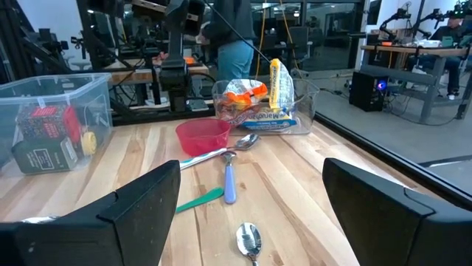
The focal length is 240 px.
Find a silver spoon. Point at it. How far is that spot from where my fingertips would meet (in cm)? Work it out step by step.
Where the fingertips would meet: pixel (259, 173), depth ≈ 10.9 cm
Silver spoon: pixel (248, 236), depth ≈ 28.4 cm
Forward = object depth − fingertip depth = 28.4 − 10.9 = 17.5 cm
Right of the fingertips ≈ 0.4 cm
Down from the fingertips ≈ 10.4 cm
Total distance = √(forward² + right² + down²) = √(17.5² + 0.4² + 10.4²) = 20.4 cm
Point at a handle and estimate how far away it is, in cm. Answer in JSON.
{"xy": [186, 163], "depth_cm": 45.4}
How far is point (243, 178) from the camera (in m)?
0.421
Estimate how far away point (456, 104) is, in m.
2.883
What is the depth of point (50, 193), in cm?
39.2
